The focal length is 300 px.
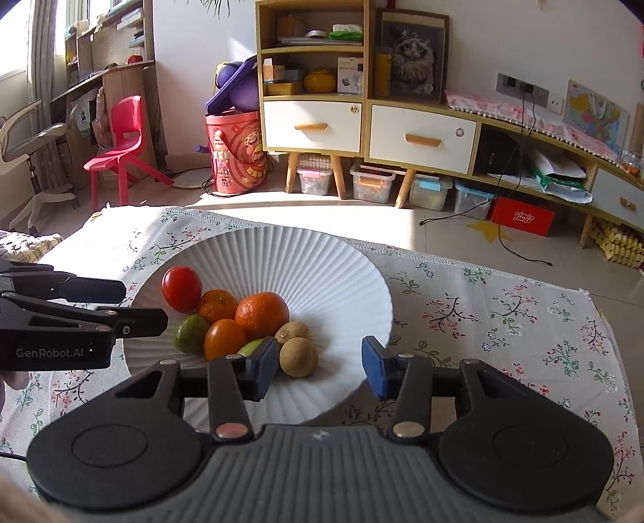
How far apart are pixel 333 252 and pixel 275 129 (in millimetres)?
910

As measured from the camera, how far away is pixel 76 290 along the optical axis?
5.93 inches

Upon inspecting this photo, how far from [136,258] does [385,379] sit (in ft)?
1.125

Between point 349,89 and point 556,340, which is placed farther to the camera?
point 349,89

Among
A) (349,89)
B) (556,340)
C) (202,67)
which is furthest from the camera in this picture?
(202,67)

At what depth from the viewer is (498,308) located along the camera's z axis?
27.2cm

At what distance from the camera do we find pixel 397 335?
248mm

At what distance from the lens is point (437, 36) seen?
0.808 meters

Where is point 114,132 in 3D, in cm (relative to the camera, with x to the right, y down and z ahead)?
(-104.0, -72.2, 113.1)

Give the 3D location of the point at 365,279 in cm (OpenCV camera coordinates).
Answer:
(3.7, 0.4, 24.3)

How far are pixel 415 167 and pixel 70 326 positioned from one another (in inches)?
41.72

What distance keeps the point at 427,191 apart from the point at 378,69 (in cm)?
49.6

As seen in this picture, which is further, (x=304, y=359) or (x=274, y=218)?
(x=274, y=218)

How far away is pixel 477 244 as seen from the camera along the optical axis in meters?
0.933

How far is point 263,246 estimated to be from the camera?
290mm

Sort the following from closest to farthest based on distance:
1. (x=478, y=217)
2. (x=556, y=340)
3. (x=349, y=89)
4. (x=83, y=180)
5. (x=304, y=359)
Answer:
(x=304, y=359), (x=556, y=340), (x=349, y=89), (x=478, y=217), (x=83, y=180)

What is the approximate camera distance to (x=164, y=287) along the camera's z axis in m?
0.220

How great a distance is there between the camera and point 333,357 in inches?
7.80

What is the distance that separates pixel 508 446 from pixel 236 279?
0.848ft

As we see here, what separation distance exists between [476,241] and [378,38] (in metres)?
0.852

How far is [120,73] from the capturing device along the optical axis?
103.8 centimetres

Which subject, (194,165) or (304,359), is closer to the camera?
(304,359)

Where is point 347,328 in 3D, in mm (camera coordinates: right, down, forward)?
(21, 39, 217)
